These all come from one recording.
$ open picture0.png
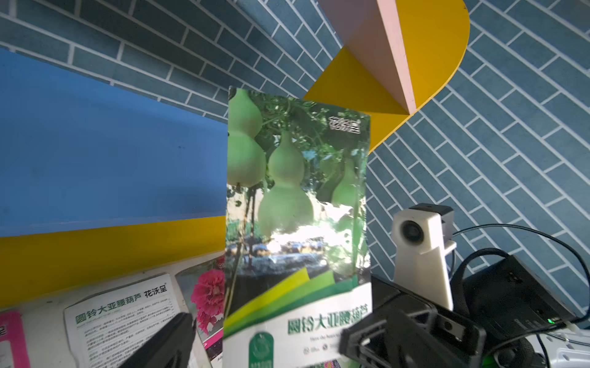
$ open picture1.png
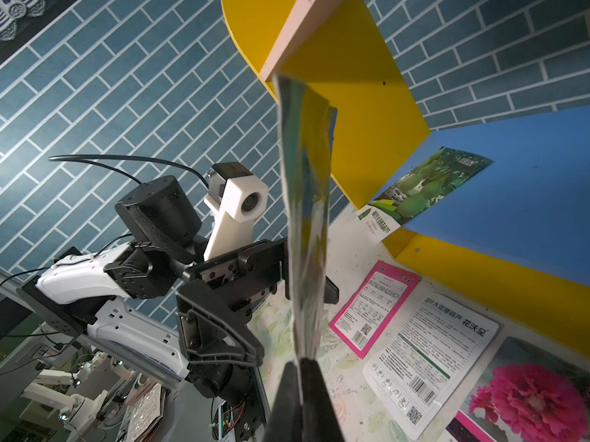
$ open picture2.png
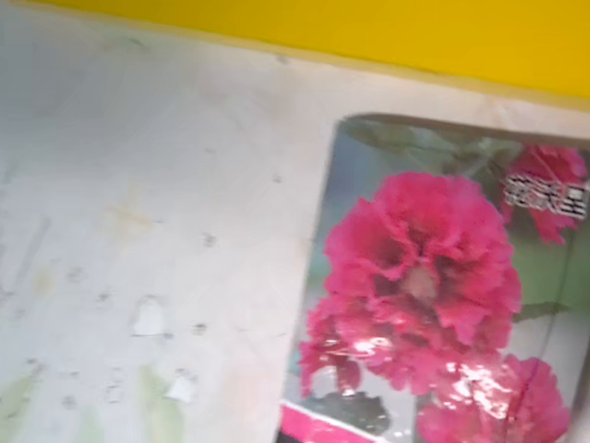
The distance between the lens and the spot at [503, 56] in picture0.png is 524 millimetres.
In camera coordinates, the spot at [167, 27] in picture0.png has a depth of 401 millimetres.
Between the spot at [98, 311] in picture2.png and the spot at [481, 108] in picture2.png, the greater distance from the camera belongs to the spot at [98, 311] in picture2.png.
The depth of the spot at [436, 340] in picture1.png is 354 millimetres.
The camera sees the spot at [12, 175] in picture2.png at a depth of 337 millimetres.
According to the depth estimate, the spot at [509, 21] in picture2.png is 157 millimetres from the camera.
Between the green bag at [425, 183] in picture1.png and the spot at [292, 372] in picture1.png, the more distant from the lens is the green bag at [425, 183] in picture1.png.
